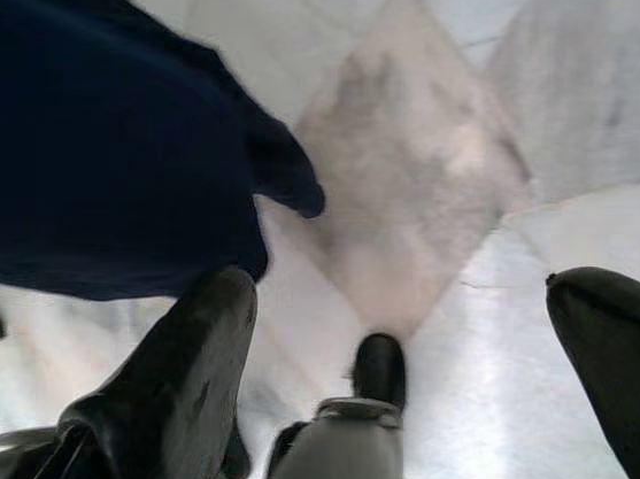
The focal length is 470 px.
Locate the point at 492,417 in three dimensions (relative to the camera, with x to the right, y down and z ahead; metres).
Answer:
(0.218, 0.225, 0.571)

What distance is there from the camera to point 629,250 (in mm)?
543

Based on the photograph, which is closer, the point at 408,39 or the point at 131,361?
the point at 131,361

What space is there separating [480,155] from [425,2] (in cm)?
21.7

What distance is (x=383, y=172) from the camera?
0.62 metres

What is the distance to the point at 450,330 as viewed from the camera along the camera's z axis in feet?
1.93

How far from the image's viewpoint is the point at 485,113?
58.8 cm

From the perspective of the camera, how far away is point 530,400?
0.56 meters

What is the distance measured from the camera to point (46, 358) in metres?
0.73

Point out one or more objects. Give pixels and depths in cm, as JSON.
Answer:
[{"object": "marble floor", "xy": [421, 161], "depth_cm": 60.5}]

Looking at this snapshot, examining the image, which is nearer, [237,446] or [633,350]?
[633,350]

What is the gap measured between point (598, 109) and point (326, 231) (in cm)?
37.1

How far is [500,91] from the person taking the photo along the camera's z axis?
0.58 m

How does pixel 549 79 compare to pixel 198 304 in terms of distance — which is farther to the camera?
pixel 549 79

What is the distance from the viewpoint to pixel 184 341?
0.224 feet

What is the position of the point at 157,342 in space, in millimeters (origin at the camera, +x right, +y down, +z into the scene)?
(-24, 15, 68)

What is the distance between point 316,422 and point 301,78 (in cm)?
47.6

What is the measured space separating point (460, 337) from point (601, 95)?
1.133 feet
